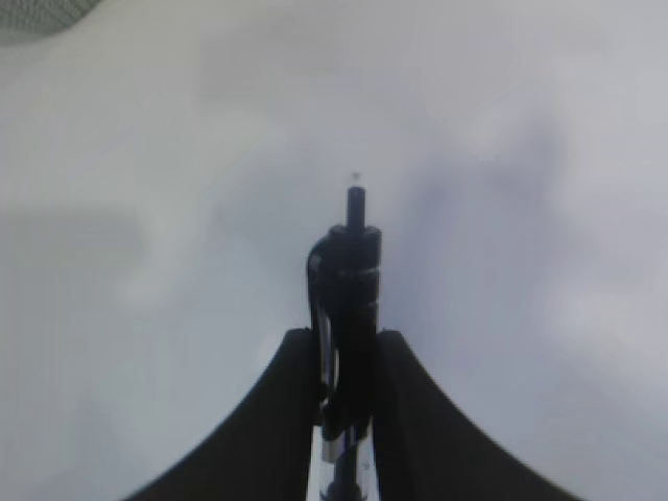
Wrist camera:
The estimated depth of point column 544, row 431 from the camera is 22.2 centimeters.
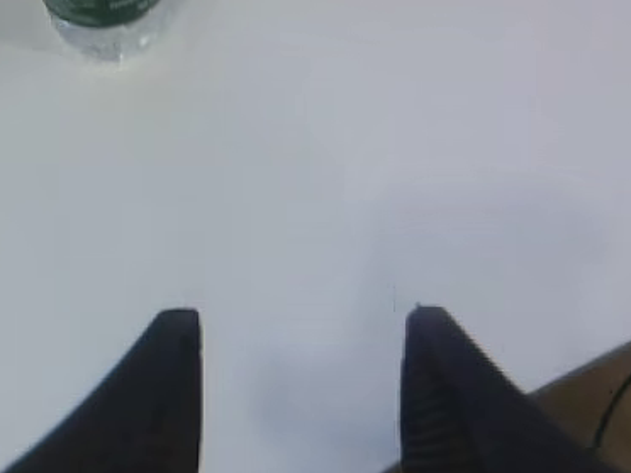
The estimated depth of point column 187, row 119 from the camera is 40.6 centimeters.
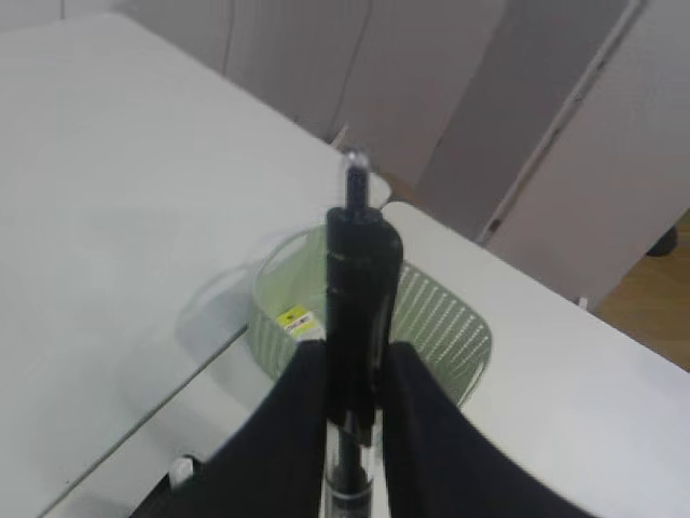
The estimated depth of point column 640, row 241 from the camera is 140.7 centimeters.
